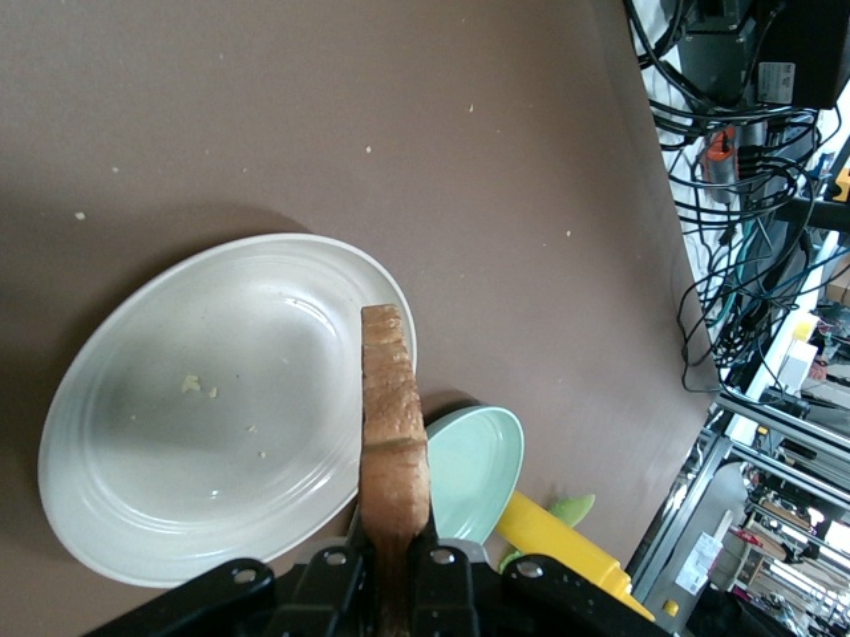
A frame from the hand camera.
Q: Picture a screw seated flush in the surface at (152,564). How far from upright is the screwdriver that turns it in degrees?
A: 28
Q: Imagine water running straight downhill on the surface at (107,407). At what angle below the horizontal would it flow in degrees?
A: 10
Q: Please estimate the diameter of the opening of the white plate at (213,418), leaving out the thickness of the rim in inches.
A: 7.3
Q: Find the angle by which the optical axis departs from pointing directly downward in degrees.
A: 50
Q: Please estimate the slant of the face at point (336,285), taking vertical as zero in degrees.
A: 73
